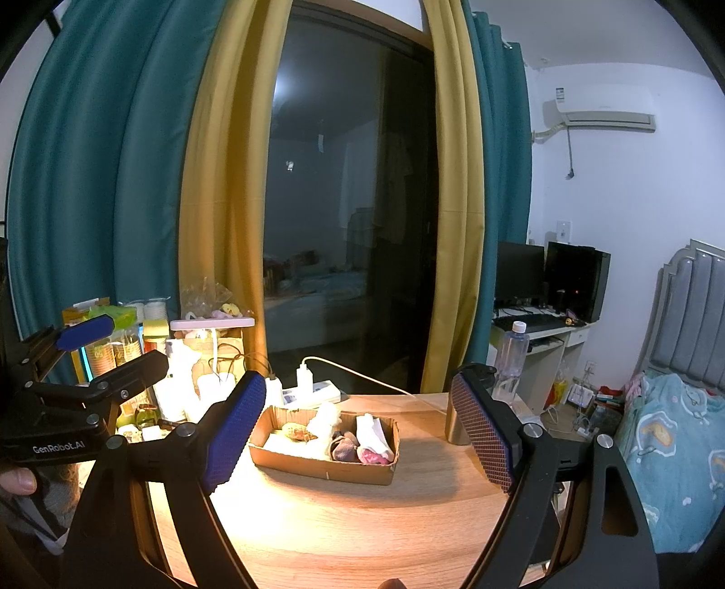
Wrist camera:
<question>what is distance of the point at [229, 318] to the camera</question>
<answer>44.8 centimetres.</answer>
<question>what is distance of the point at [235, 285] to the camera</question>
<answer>72.7 centimetres.</answer>
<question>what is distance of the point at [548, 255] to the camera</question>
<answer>154.7 centimetres.</answer>
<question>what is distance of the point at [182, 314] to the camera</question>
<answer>61.9 centimetres.</answer>
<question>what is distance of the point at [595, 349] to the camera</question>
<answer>142.9 centimetres.</answer>
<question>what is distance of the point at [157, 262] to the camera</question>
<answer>65.3 centimetres.</answer>
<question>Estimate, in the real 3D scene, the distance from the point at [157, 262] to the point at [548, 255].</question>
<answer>206.1 centimetres.</answer>
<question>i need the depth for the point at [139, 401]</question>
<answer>43.6 centimetres.</answer>
